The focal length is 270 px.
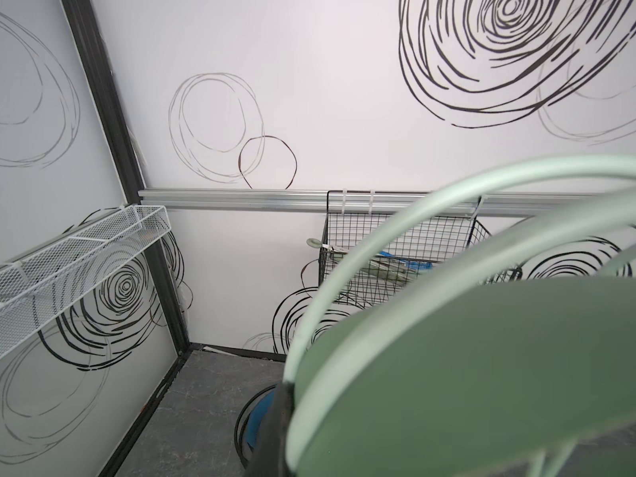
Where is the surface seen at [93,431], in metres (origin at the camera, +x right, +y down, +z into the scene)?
(-0.446, 0.357, 0.485)

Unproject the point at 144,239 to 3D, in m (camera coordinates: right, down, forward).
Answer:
(-0.339, 0.001, 0.492)

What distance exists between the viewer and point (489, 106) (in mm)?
450

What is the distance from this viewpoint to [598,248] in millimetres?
530

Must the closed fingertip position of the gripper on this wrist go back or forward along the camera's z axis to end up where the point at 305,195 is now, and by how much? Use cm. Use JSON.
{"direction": "forward", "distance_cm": 42.0}

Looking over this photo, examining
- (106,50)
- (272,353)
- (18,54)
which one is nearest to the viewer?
(18,54)

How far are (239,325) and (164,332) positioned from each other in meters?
0.202

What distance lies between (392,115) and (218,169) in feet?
1.157

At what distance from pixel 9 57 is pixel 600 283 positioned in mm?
630

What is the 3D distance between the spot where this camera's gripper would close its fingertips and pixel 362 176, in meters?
0.465

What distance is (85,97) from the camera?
457mm

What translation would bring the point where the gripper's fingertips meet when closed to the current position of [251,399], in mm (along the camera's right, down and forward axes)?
(-143, 287, 491)

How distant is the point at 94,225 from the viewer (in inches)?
17.74

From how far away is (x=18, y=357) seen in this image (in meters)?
0.365

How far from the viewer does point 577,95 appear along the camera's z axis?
433 millimetres

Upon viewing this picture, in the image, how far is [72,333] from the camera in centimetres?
44.4

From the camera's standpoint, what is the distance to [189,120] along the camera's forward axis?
0.513 m

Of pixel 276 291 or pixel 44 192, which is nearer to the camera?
pixel 44 192

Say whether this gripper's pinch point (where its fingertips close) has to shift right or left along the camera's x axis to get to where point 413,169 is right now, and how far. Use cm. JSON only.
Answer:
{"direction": "right", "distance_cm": 18.1}

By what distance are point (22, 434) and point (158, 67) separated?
0.614 m

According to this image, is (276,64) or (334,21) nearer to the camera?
(334,21)

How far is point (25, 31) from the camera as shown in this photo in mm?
365

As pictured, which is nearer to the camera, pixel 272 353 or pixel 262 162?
pixel 262 162

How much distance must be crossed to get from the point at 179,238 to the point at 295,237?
30.1 centimetres

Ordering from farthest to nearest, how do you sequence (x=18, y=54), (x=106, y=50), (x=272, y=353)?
1. (x=272, y=353)
2. (x=106, y=50)
3. (x=18, y=54)

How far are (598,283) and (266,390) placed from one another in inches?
25.86

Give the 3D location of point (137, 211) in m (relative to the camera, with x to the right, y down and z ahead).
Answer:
(-0.377, -0.052, 0.525)
